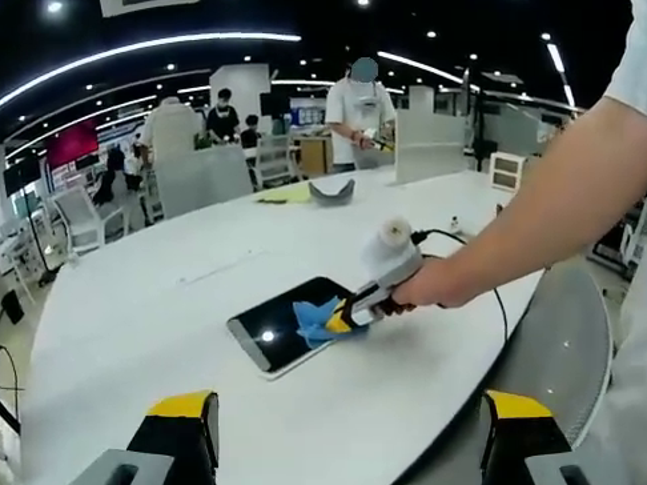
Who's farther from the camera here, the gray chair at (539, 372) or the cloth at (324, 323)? the cloth
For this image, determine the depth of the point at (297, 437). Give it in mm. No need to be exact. 275 millimetres
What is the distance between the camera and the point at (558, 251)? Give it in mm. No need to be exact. 203 millimetres
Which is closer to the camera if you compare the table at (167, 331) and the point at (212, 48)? the table at (167, 331)
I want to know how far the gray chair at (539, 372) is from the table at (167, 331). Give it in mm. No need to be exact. 618 millimetres
